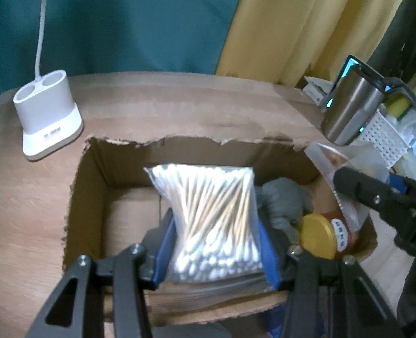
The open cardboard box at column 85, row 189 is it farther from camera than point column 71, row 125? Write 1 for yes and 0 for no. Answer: 0
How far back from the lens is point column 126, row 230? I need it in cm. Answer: 15.3 cm
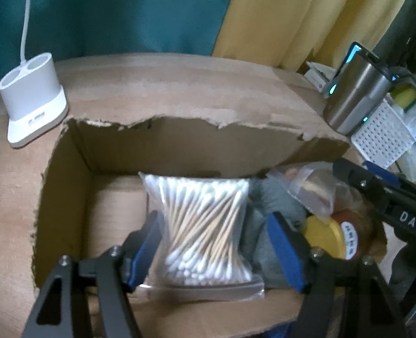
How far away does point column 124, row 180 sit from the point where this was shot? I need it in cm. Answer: 15.4 cm
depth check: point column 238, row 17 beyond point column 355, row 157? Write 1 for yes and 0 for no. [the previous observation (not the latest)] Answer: 1
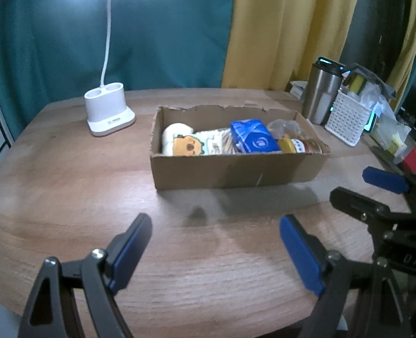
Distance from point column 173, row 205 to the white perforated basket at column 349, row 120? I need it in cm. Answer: 43.8 cm
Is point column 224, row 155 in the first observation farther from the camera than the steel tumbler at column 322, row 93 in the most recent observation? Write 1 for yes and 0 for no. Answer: 0
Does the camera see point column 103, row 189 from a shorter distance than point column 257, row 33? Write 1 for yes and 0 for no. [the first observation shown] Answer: 1
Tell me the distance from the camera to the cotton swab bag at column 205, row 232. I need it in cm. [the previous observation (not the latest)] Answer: 11.5 cm
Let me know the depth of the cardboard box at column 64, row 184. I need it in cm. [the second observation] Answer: 10.5 cm
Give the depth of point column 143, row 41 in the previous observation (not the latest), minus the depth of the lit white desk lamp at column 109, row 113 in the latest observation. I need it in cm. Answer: -6.6 cm
